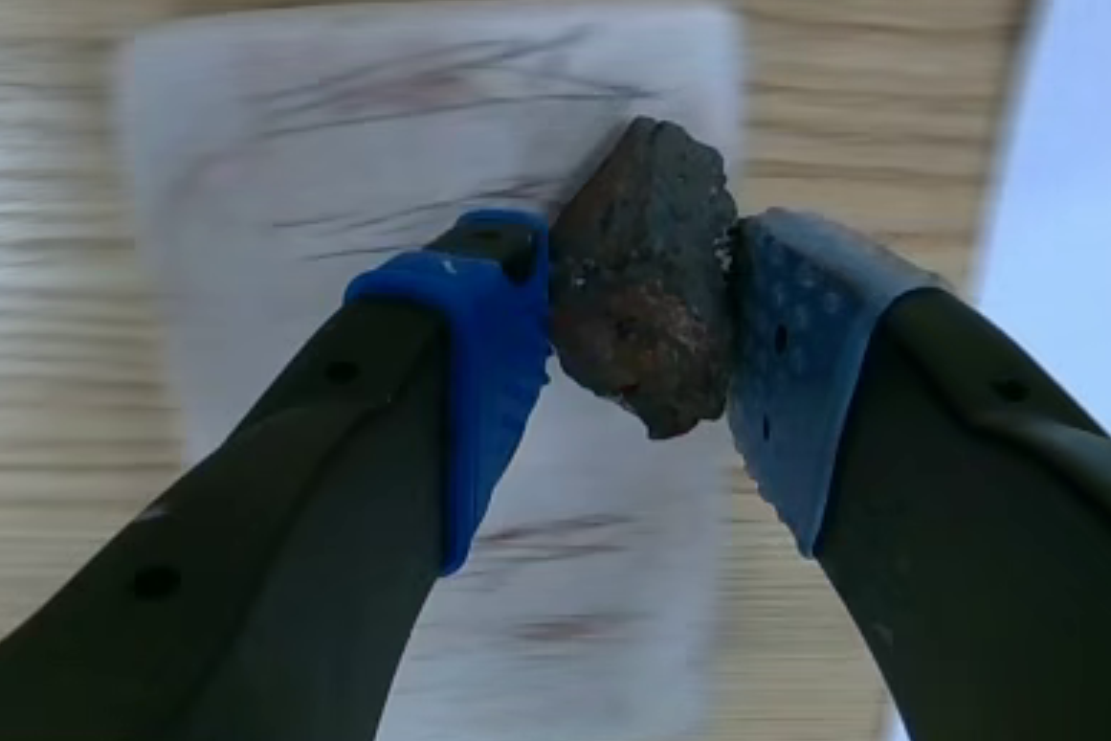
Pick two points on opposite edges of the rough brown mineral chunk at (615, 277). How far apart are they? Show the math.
Actual span ≈ 2.0 cm
Edge pixels: (551, 276), (726, 280)
Apparent span = √((726 - 551)² + (280 - 276)²) = 175 px
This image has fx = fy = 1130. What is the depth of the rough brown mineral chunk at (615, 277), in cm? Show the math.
Distance = focal length × actual span / apparent span = 1130 × 2.0 / 175 = 12.9 cm
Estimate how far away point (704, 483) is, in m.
0.130
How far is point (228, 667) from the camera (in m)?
0.069
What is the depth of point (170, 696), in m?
0.065
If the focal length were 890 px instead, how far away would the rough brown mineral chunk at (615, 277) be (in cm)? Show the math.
Distance = focal length × actual span / apparent span = 890 × 2.0 / 175 = 10.2 cm
